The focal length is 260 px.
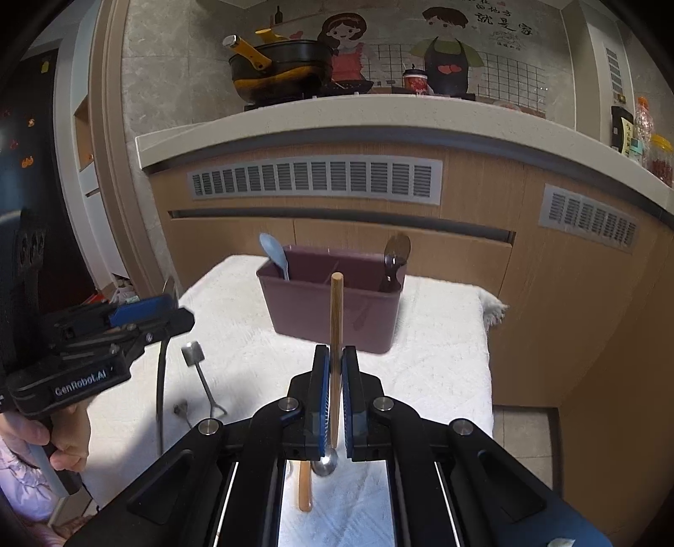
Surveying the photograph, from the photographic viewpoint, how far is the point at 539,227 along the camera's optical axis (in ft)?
1.15

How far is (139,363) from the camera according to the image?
1.059ft

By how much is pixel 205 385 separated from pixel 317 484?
0.20 meters

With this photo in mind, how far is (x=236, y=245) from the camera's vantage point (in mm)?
617

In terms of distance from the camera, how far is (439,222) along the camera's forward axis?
1.424ft

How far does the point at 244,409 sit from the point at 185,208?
0.58 metres

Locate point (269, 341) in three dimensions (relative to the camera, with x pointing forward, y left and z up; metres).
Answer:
(0.373, 0.098, -0.082)

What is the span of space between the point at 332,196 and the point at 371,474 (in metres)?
0.44

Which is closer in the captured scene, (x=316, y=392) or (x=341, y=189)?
(x=316, y=392)

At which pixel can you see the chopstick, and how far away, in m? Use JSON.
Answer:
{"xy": [336, 320], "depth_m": 0.115}

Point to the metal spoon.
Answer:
[325, 463]

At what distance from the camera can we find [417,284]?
47.2cm

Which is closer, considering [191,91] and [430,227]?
[430,227]

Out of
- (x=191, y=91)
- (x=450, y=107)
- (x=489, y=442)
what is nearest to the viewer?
(x=489, y=442)

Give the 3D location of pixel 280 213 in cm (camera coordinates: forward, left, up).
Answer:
(53.8, 11.9, 15.7)

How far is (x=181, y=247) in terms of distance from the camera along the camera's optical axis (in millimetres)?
706

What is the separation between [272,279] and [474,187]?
351 millimetres

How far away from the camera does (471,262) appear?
0.44 metres

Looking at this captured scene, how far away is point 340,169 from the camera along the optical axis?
1.418 feet
